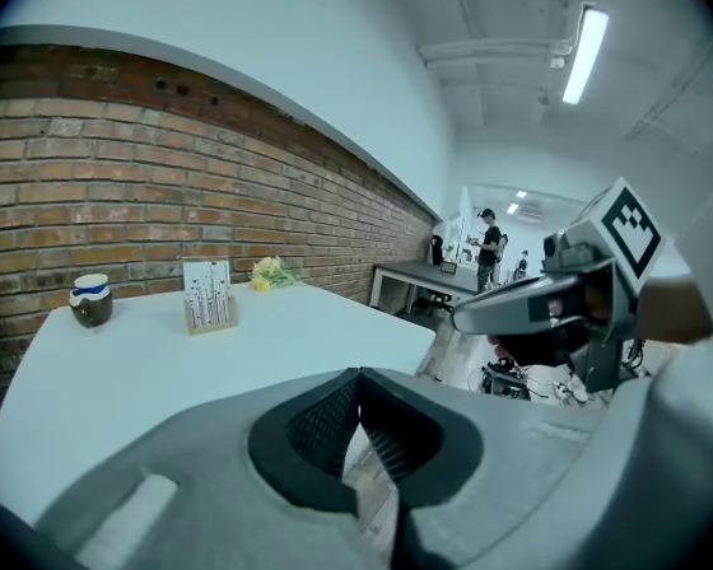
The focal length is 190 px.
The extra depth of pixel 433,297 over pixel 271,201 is 227.8 cm.
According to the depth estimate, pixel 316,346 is 35.5 cm from the camera.
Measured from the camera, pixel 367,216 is 130.6 cm away.
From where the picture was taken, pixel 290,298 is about 56.6 cm away.
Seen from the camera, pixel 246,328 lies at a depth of 36.5 cm.
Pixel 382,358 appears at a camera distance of 35.0 cm.
